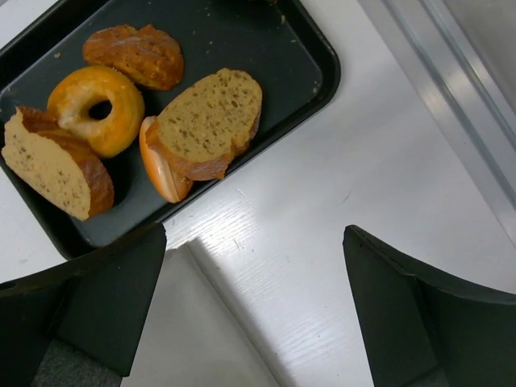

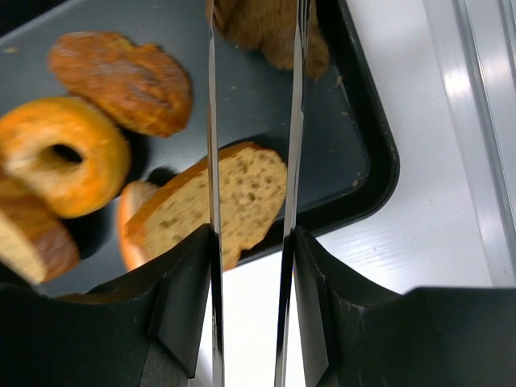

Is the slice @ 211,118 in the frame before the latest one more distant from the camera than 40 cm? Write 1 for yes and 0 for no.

0

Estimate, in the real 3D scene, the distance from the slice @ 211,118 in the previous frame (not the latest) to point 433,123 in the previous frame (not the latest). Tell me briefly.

Somewhere around 21.5 cm.

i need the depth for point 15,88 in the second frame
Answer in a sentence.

Point 15,88 in the second frame sits about 24.4 cm away.

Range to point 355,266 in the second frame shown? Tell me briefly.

Looks like 26.4 cm.

